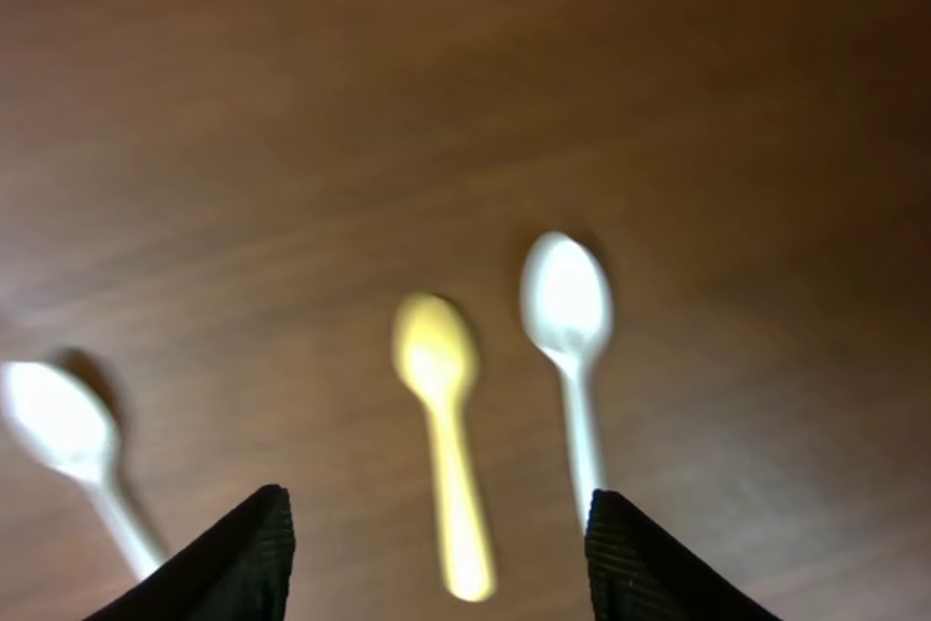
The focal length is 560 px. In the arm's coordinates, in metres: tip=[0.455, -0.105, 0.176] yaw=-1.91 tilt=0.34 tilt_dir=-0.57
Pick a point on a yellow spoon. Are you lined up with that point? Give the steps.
Yellow spoon: at (433, 344)
Spot straight below the gripper: (409, 346)
Offset right in the image ≈ 0.011 m
Offset up in the image ≈ 0.001 m
Image right, in the arm's axes = (cos(yaw), sin(yaw)) = (cos(-1.91), sin(-1.91)) = (-0.333, -0.943)
Image up, in the arm's axes = (-sin(yaw), cos(yaw)) = (0.943, -0.333)
Move = offset right × image right + offset up × image up = 0.011 × (-0.333, -0.943) + 0.001 × (0.943, -0.333) = (-0.003, -0.011) m
Goal = tip + move = (0.455, -0.105) + (-0.003, -0.011) = (0.452, -0.116) m
Distance to move = √((-0.003)² + (-0.011)²) = 0.011 m
Lined up (within 0.02 m)? 0.011 < 0.02, so yes
